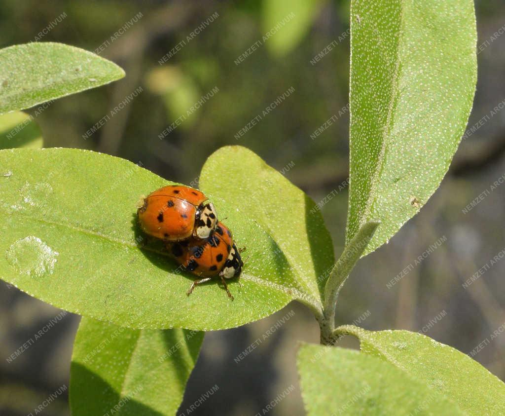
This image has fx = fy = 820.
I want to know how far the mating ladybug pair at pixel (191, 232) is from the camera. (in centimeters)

7.1

